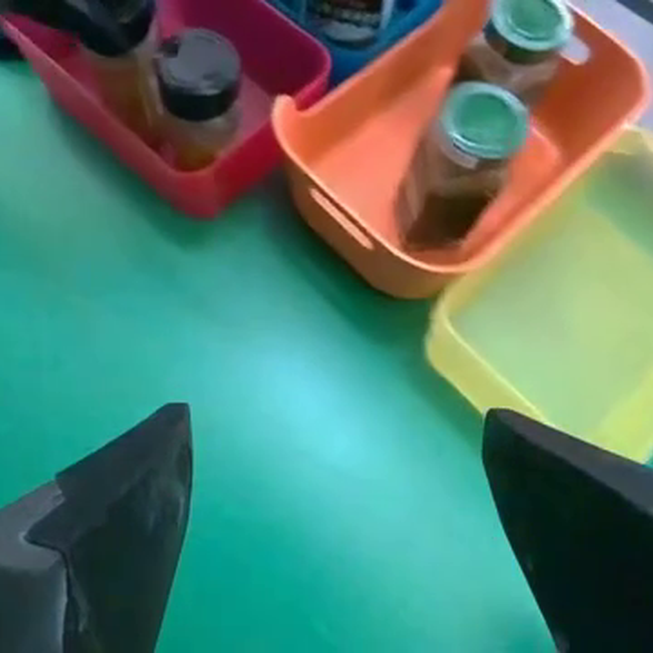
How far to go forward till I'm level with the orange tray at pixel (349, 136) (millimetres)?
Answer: 330 mm along the approach axis.
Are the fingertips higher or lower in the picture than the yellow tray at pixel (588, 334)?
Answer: The fingertips are lower in the picture.
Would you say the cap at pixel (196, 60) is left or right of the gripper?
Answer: Easy: left.
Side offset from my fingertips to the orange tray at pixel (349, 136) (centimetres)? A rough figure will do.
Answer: 3 cm right.
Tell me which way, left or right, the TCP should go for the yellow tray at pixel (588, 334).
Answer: Right, no doubt.
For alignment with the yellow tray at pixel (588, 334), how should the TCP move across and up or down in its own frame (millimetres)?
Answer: To line the gripper up with the yellow tray at pixel (588, 334) in its own frame, it should move 179 mm right and 77 mm down.
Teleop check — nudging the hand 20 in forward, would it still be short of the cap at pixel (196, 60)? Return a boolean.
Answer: false
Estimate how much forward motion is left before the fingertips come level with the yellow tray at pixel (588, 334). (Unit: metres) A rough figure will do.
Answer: The yellow tray at pixel (588, 334) is 0.25 m ahead.
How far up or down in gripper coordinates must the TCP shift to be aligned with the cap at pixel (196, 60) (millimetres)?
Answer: The gripper's vertical error to the cap at pixel (196, 60), expressed in its own frame, is 79 mm up.
